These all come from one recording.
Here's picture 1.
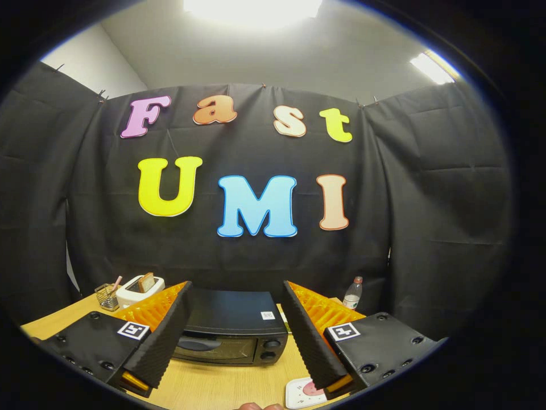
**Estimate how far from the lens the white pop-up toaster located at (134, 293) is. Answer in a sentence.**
In camera coordinates, the white pop-up toaster located at (134, 293) has a depth of 354 mm.

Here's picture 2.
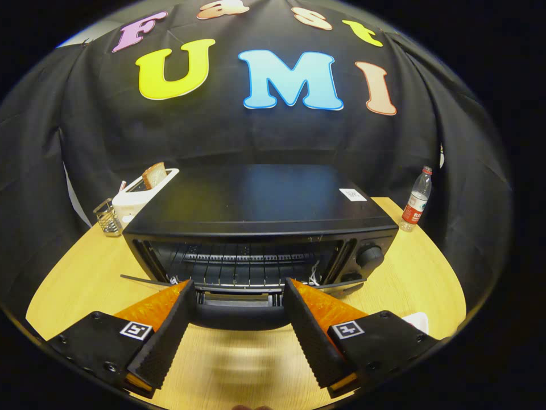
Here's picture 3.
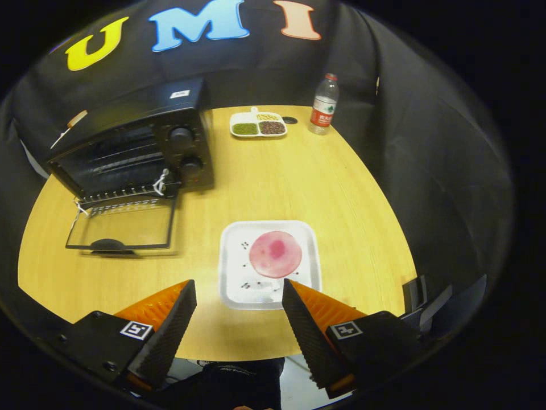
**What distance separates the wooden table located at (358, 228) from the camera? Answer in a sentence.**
The wooden table located at (358, 228) sits 320 mm from the camera.

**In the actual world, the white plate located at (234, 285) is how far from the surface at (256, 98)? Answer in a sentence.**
The white plate located at (234, 285) and the surface at (256, 98) sit about 719 mm from each other.

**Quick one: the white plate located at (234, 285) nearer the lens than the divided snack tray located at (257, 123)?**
Yes.

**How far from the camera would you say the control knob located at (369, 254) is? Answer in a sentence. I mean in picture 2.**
In camera coordinates, the control knob located at (369, 254) has a depth of 187 mm.

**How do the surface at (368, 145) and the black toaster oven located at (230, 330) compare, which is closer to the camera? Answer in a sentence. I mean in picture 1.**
Comparing the surface at (368, 145) with the black toaster oven located at (230, 330), the nearer to the camera is the black toaster oven located at (230, 330).

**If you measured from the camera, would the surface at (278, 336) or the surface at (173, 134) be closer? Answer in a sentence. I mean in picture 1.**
In the depth comparison of the surface at (278, 336) and the surface at (173, 134), the closer one is the surface at (278, 336).

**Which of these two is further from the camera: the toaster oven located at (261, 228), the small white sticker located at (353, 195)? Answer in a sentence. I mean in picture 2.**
Comparing the small white sticker located at (353, 195) and the toaster oven located at (261, 228), the more distant object is the small white sticker.

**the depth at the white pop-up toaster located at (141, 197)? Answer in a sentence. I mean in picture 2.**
The white pop-up toaster located at (141, 197) appears at a camera distance of 278 mm.

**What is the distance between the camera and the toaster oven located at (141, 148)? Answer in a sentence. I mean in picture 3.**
The estimated depth of the toaster oven located at (141, 148) from the camera is 338 mm.

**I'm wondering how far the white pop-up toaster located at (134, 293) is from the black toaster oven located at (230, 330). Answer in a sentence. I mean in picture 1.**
A straight line from the black toaster oven located at (230, 330) to the white pop-up toaster located at (134, 293) would be 326 mm long.

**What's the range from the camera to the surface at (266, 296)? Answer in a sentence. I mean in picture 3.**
From where the picture was taken, the surface at (266, 296) is about 231 mm away.

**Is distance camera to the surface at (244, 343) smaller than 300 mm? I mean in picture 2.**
Yes.

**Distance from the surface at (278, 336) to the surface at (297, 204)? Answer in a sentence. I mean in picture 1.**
As the crow flies, the surface at (297, 204) to the surface at (278, 336) is 638 mm.

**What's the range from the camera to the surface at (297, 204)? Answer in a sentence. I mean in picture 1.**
The surface at (297, 204) sits 828 mm from the camera.

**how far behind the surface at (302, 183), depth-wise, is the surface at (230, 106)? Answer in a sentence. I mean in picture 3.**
From the camera, the surface at (230, 106) is more distant than the surface at (302, 183) by 239 mm.

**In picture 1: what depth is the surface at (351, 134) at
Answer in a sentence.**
The depth at the surface at (351, 134) is 984 mm.

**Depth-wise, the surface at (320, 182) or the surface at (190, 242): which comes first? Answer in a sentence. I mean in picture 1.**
Out of the surface at (320, 182) and the surface at (190, 242), closest to the camera is the surface at (190, 242).

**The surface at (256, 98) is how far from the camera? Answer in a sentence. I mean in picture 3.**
The estimated depth of the surface at (256, 98) from the camera is 609 mm.

